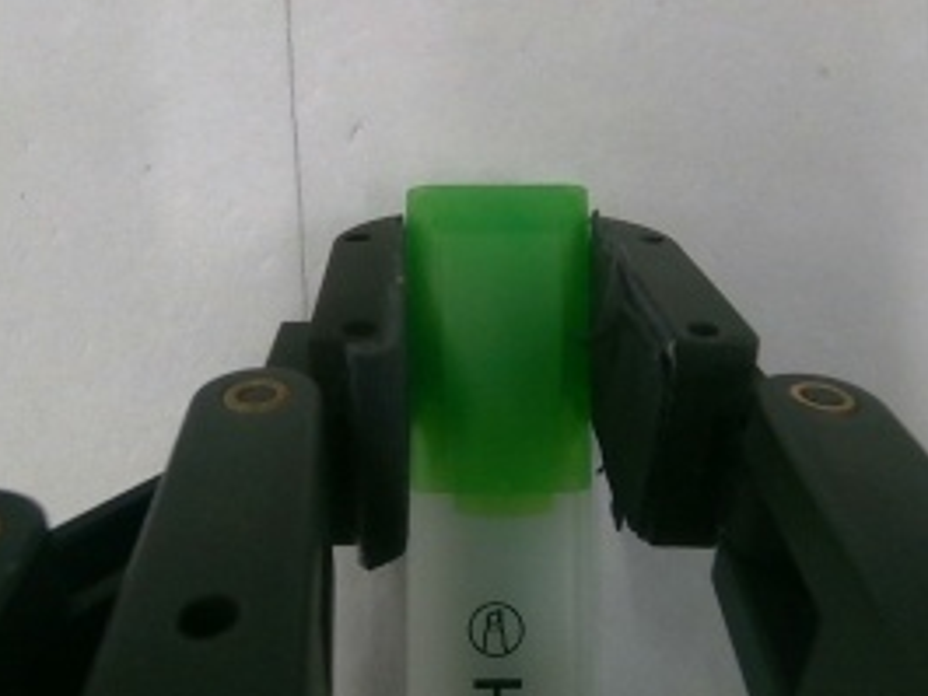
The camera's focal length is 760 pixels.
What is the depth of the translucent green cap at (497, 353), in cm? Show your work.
Actual size ≈ 4.1 cm
Edge pixels: (497, 187), (497, 512)
Size in pixels = 512 − 187 = 325 px
Depth = focal length × actual size ÷ size in pixels = 760 × 4.1 ÷ 325 = 9.6 cm
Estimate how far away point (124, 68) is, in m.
0.110
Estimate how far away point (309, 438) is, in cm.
7.1
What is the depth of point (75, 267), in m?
0.111
